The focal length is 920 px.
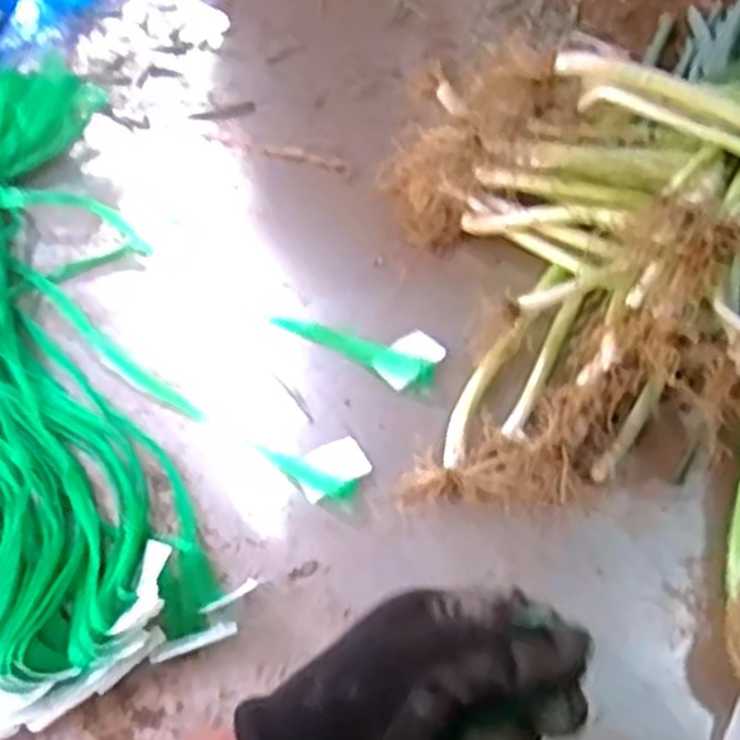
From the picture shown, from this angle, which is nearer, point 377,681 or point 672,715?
point 377,681

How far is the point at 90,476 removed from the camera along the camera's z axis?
0.761 meters

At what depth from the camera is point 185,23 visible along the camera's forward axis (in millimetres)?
1120

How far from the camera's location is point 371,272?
2.938ft

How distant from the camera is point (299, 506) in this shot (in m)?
0.757

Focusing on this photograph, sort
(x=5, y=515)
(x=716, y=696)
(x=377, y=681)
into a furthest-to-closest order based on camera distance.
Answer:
1. (x=5, y=515)
2. (x=716, y=696)
3. (x=377, y=681)

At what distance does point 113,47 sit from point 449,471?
2.281ft

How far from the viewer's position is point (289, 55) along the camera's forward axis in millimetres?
1093

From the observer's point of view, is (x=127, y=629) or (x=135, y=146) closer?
(x=127, y=629)

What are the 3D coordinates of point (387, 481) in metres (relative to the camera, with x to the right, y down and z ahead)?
(0.014, 0.092, 0.764)

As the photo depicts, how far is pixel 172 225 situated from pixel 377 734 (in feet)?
2.320

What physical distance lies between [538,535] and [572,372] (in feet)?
0.475

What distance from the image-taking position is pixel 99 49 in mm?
1107

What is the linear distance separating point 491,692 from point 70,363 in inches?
23.75

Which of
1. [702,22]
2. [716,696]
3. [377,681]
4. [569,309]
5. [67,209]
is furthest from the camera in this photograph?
[702,22]

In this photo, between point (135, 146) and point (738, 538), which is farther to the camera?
point (135, 146)

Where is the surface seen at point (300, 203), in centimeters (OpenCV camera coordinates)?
(-7.1, -17.0, 94.8)

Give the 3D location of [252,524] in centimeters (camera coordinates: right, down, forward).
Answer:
(-9.6, 12.6, 74.7)

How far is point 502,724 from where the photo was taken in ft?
1.141

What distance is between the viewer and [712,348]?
715 millimetres

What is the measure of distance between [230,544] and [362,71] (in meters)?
0.590

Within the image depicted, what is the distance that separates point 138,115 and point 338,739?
0.859m

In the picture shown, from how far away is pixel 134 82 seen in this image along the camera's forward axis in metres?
1.063
